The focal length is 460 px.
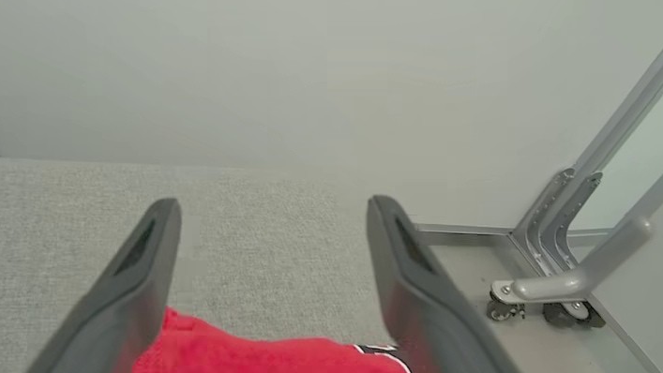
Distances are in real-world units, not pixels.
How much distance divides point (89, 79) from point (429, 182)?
22.61 inches

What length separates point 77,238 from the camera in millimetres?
262

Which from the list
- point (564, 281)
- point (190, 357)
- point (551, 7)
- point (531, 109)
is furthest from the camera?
point (564, 281)

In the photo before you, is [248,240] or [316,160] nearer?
[248,240]

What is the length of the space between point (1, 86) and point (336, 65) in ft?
1.408

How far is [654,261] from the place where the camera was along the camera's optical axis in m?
0.816

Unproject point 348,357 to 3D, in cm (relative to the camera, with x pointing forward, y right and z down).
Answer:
(22.7, 0.7, 8.1)

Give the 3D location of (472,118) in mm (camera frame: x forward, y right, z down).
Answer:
(773, 221, -110)

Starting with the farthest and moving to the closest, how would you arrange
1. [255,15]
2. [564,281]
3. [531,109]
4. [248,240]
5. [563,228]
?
[563,228] > [564,281] > [531,109] > [255,15] > [248,240]

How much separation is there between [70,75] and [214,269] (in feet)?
1.309

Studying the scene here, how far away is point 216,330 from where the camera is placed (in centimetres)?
21.1

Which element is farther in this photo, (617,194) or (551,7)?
(617,194)

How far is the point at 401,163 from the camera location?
0.795 meters

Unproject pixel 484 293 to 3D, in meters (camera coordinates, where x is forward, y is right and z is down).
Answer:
(0.932, 0.285, 0.202)

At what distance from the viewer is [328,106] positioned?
676 mm

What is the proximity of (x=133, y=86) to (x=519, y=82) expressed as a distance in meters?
0.573

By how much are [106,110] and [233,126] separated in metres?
0.174

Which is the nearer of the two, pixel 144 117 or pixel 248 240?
pixel 248 240

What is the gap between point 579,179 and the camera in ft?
3.047

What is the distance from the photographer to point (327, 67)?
0.632m

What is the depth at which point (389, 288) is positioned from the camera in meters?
0.089

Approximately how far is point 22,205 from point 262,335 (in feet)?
0.560

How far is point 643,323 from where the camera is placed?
32.45 inches
